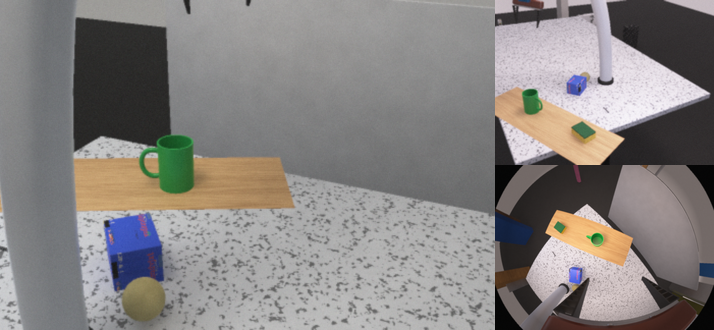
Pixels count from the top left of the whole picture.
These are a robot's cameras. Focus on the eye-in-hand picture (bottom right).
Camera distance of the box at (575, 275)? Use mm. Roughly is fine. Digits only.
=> 384
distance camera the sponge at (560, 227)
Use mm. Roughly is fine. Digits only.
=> 424
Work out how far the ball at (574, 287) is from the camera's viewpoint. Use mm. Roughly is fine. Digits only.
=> 394
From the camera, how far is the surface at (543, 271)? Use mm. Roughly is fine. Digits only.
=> 423
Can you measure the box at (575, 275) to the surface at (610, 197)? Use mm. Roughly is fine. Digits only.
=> 1520
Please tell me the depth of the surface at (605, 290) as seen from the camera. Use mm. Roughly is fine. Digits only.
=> 456
